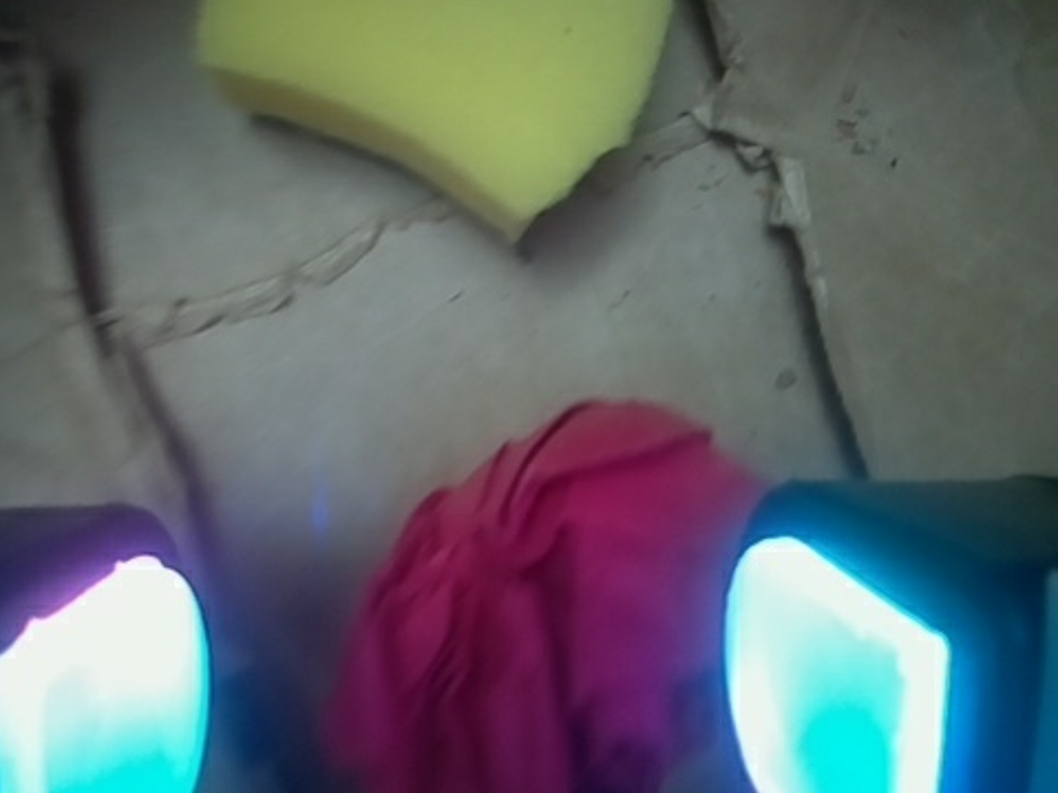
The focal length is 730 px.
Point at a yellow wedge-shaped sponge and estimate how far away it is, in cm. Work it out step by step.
Pixel: (471, 43)
Opposite edges: (199, 28), (651, 78)
Size in the image = √((651 - 199)² + (78 - 28)²) = 455 px
True size ≈ 5.4 cm
Depth = focal length · true size / size in the image = 730 · 5.4 / 455 = 8.7 cm
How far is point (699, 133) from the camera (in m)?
0.115
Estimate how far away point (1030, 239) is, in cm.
11.8
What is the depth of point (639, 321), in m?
0.112
